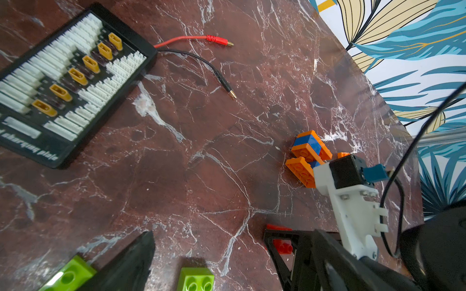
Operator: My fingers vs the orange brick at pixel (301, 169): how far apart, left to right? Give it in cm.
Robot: 11.4 centimetres to the right
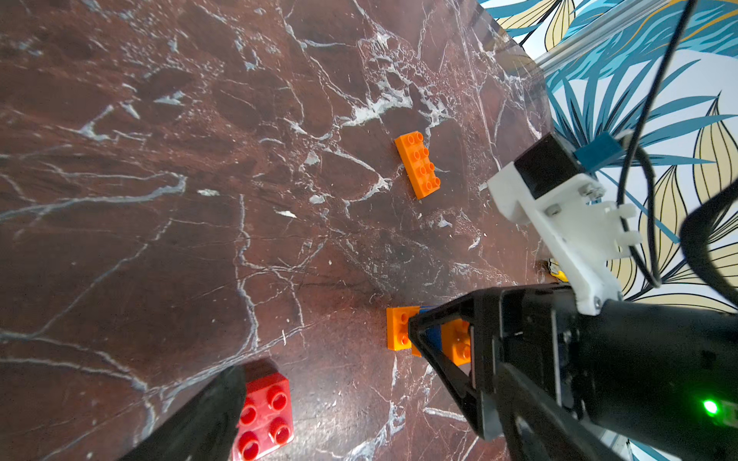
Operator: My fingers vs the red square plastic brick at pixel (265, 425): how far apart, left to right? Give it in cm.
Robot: 5.6 centimetres to the left
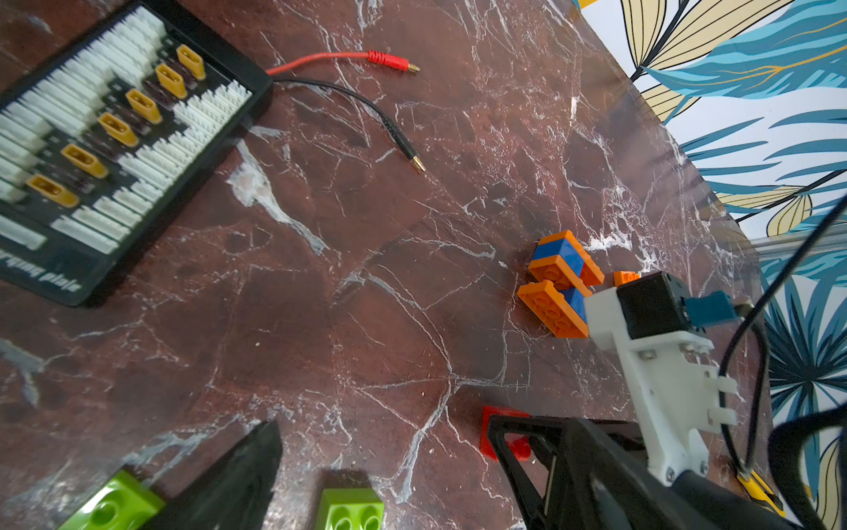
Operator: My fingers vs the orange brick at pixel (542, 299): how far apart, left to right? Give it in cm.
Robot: 10.6 centimetres to the right
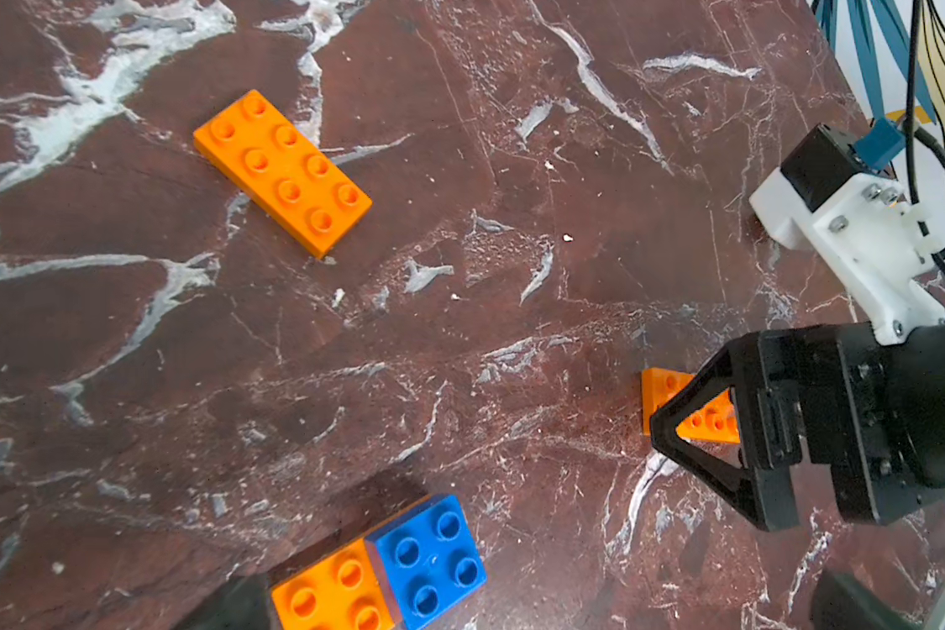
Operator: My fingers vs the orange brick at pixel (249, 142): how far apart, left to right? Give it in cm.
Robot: 11.4 centimetres to the left
